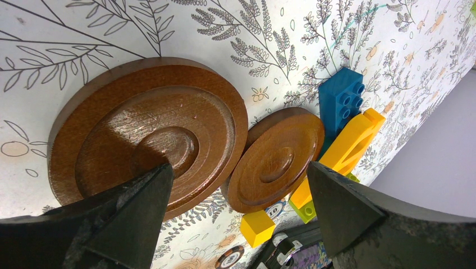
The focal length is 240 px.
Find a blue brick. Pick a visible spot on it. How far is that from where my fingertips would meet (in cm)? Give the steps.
Where the fingertips would meet: at (238, 167), depth ~ 14.9 cm
Blue brick: at (341, 89), depth ~ 19.3 cm
Ahead = object depth - fingertip depth = 19.3 - 14.9 = 4.4 cm
Right of the fingertips ~ 8.1 cm
Down from the fingertips ~ -5.6 cm
Total distance = sqrt(ahead**2 + right**2 + down**2) = sqrt(4.4**2 + 8.1**2 + (-5.6)**2) = 10.8 cm
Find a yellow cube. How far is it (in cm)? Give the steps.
Position in the image: (256, 227)
Opposite edges: (243, 236), (270, 218)
Apparent span = sqrt((270 - 243)**2 + (236 - 218)**2) = 32 px
Physical span ~ 3.4 cm
Depth = focal length * physical span / apparent span = 240 * 3.4 / 32 = 25.5 cm
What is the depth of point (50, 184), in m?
0.107
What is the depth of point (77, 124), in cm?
10.0
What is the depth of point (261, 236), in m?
0.243
